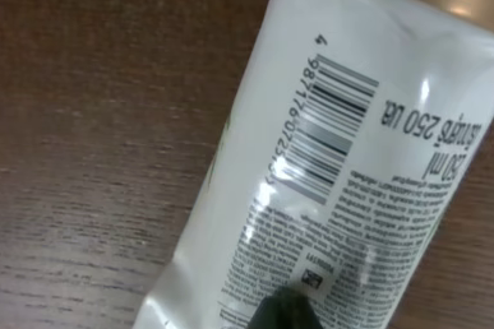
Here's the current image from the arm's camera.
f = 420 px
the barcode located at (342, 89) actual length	26 mm
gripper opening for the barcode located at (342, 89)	11 mm
